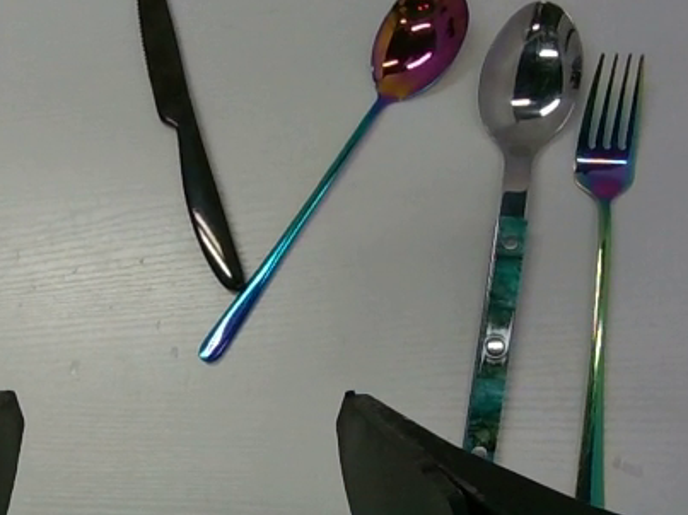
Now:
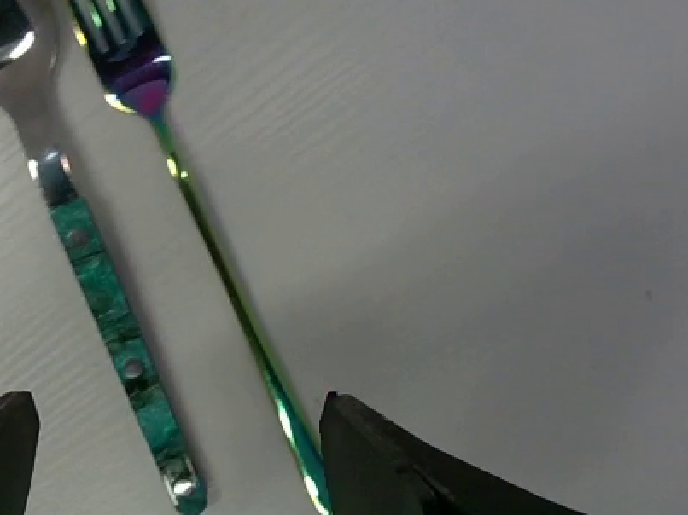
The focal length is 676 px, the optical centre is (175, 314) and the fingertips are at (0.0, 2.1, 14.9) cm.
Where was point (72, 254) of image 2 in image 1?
[499, 251]
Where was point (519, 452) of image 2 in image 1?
out of view
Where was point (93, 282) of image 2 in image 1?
[503, 277]
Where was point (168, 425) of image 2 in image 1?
[496, 400]
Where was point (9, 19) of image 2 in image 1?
[553, 90]
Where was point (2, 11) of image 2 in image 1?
[552, 82]
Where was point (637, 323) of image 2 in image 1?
out of view
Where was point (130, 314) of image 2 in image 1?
[514, 311]
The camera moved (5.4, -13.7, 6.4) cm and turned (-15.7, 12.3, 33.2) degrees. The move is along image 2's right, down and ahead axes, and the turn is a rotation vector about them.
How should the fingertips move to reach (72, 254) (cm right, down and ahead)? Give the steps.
In image 1: (499, 251)
Lens distortion: small
Without the rotation = (499, 251) rotated by (15.7, -12.3, -33.2) degrees = (223, -61)
Parallax in y = -61 - 254 = -315 px
Pixels from centre = -61 - 314 = -375 px
Depth = (focal length * move down - pixels from centre * move ahead) / parallax = (676 * (-13.7) - (-375) * 6.4) / (-315) = (-9261.2 - (-2400)) / (-315) = -6861.2 / (-315) = 21.8 cm
Right of the camera = (x - centre x) * depth / focal length = (72 - 175) * 21.8 / 676 = -3.3 cm
Down from the camera = (y - centre y) * depth / focal length = (254 - 314) * 21.8 / 676 = -1.9 cm
Offset = (right, down, depth) - fingertips = (-3.3, -1.9, 21.8) - (0.0, 2.1, 14.9) = (-3.3, -4.0, 6.9) cm
If I closed now, would that point be between the fingertips? no
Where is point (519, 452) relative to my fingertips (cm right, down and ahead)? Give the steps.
In image 1: out of view, so can't triangulate
Estimated depth ~ 22.9 cm
Right of the camera = (x - centre x) * depth / focal length = (519 - 175) * 22.9 / 676 = 11.7 cm
Down from the camera = (y - centre y) * depth / focal length = (452 - 314) * 22.9 / 676 = 4.7 cm
Offset = (right, down, depth) - fingertips = (11.7, 4.7, 22.9) - (0.0, 2.1, 14.9) = (11.7, 2.6, 8.0) cm
If I closed now, would that point be between the fingertips? no
